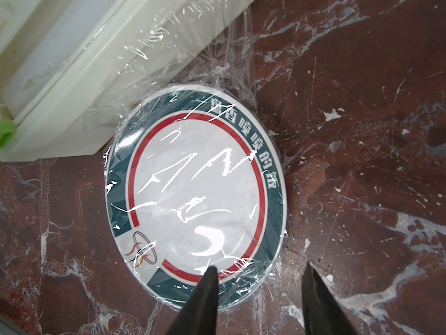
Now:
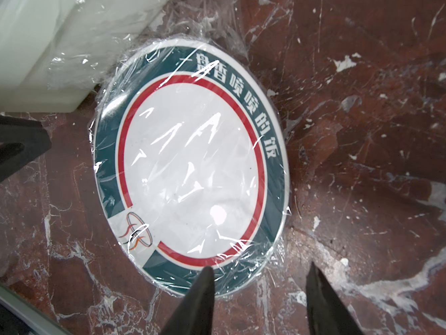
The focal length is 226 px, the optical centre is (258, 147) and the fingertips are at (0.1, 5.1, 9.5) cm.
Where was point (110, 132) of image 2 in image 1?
[125, 157]
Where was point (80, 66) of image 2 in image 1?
[111, 109]
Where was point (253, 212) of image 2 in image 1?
[254, 233]
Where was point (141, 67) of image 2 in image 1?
[162, 105]
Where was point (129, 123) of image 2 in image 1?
[142, 150]
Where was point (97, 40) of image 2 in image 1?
[129, 89]
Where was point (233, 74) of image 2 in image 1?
[243, 117]
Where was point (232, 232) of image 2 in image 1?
[234, 251]
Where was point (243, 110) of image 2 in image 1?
[249, 148]
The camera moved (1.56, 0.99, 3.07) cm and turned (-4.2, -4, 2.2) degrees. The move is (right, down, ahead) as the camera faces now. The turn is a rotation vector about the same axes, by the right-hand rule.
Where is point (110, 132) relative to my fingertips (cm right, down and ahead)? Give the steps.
Match in image 1: (125, 157)
Lens distortion: small
Corrected for the turn = (125, 157) rotated by (4.2, 4, -2.2) degrees = (146, 145)
Parallax in x = 146 − 110 = 36 px
Pixels from centre = 146 − 258 = -112 px
Depth = (focal length × move right − pixels from centre × move ahead) ÷ parallax = (226 × 1.56 − (-112) × 3.07) ÷ 36 = (352.56 − (-343.84)) ÷ 36 = 696.4 ÷ 36 = 19.3 cm
Right of the camera = (x − centre x) × depth ÷ focal length = (110 − 258) × 19.3 ÷ 226 = -12.6 cm
Down from the camera = (y − centre y) × depth ÷ focal length = (132 − 147) × 19.3 ÷ 226 = -1.3 cm
From the fingertips = (right, down, depth) − fingertips = (-12.6, -1.3, 19.3) − (0.1, 5.1, 9.5) = (-12.7, -6.4, 9.8) cm
If I closed now, would that point be between the fingertips? no
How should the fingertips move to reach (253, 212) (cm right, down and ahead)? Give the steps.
Match in image 1: (254, 233)
Lens distortion: small
Corrected for the turn = (254, 233) rotated by (4.2, 4, -2.2) degrees = (273, 214)
Parallax in x = 273 − 253 = 20 px
Pixels from centre = 273 − 258 = 15 px
Depth = (focal length × move right − pixels from centre × move ahead) ÷ parallax = (226 × 1.56 − 15 × 3.07) ÷ 20 = (352.56 − 46.05) ÷ 20 = 306.51 ÷ 20 = 15.3 cm
Right of the camera ≈ -0.3 cm
Down from the camera ≈ 4.1 cm
From the fingertips = (right, down, depth) − fingertips = (-0.3, 4.1, 15.3) − (0.1, 5.1, 9.5) = (-0.4, -1.0, 5.8) cm
If I closed now, would that point be between the fingertips? no
